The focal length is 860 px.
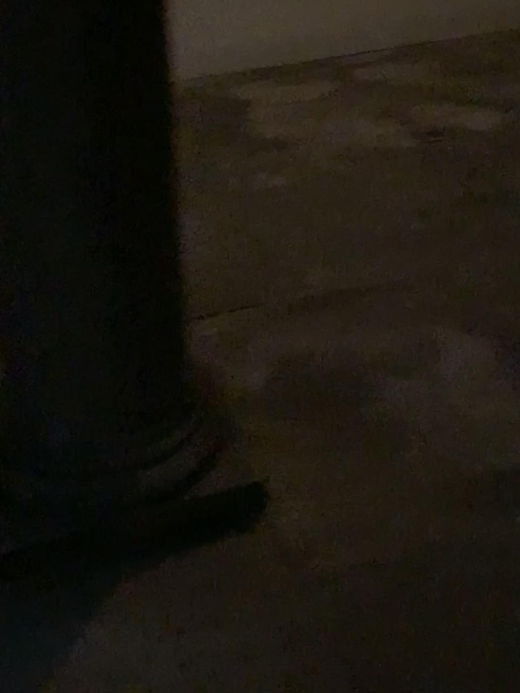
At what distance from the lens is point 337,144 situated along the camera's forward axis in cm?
371

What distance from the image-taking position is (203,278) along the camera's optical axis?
9.00 feet

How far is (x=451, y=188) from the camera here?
3.29 meters

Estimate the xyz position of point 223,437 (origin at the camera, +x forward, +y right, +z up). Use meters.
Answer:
(2.00, -0.08, -0.21)

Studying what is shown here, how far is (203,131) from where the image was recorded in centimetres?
379

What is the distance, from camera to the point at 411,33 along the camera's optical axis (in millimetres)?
4705

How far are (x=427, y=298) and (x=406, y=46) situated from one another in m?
2.55

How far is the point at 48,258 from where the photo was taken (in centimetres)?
154

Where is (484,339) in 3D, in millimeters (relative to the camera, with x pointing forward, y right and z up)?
(2467, 630, 22)

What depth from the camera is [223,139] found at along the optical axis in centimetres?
374

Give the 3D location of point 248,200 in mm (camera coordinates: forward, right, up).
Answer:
(3224, -44, 549)

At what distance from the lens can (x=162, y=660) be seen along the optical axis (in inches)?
65.1

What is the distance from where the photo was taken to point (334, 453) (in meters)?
2.12

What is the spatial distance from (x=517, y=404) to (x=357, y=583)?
0.71 meters

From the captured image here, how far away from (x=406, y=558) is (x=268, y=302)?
3.36 ft
